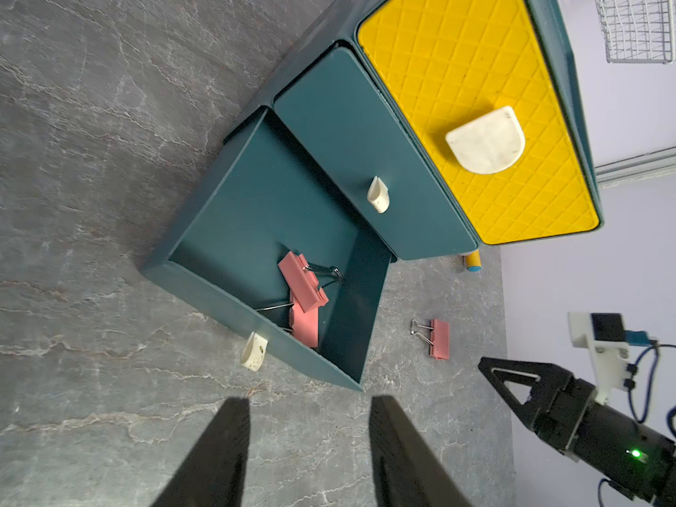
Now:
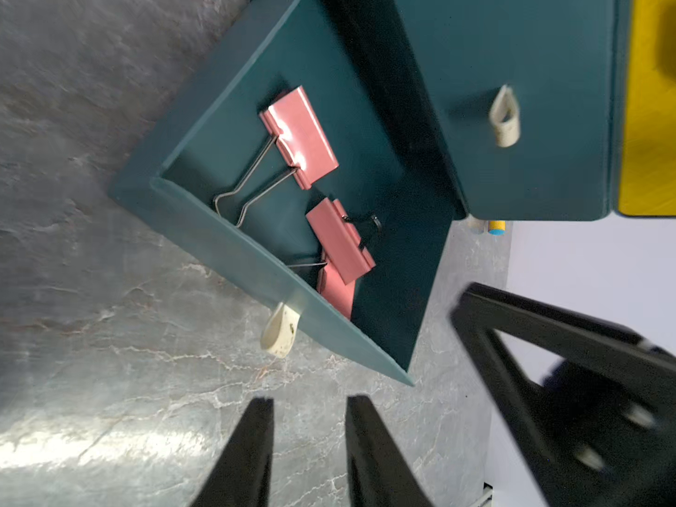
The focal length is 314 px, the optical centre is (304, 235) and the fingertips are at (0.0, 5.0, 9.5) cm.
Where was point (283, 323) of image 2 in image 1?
[254, 345]
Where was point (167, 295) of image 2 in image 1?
[178, 334]
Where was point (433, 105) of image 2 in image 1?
[343, 192]
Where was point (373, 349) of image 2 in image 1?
[329, 367]
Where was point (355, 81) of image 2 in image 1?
[307, 178]
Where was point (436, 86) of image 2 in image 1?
[339, 181]
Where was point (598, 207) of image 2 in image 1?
[469, 241]
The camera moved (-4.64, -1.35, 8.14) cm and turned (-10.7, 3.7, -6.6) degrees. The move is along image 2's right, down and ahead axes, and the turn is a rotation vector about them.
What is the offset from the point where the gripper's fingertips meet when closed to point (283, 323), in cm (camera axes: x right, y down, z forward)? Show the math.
In image 1: (254, 345)
Lens distortion: small
Corrected for the turn = (254, 345) rotated by (10.7, -3.7, 6.6) degrees = (227, 276)
Parallax in x = 227 - 283 = -56 px
Pixels from centre = 227 - 304 = -77 px
Depth = (focal length · move right - pixels from centre · move ahead) / parallax = (314 · (-4.64) - (-77) · 8.14) / (-56) = (-1456.96 - (-626.78)) / (-56) = -830.18 / (-56) = 14.8 cm
Right of the camera ≈ -1.0 cm
Down from the camera ≈ 3.9 cm
From the fingertips = (right, down, depth) - fingertips = (-1.0, 3.9, 14.8) - (0.0, 5.0, 9.5) = (-1.0, -1.1, 5.3) cm
Is that point where the fingertips would close? no
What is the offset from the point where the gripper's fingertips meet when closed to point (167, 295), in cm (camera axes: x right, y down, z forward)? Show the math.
In image 1: (178, 334)
Lens distortion: small, but non-square pixels can throw off triangulation
Depth by eye ≈ 14.7 cm
Right of the camera = (x - centre x) · depth / focal length = (167 - 304) · 14.7 / 314 = -6.4 cm
Down from the camera = (y - centre y) · depth / focal length = (295 - 235) · 14.7 / 314 = 2.8 cm
From the fingertips = (right, down, depth) - fingertips = (-6.4, 2.8, 14.7) - (0.0, 5.0, 9.5) = (-6.4, -2.2, 5.2) cm
Is that point where the fingertips would close? no
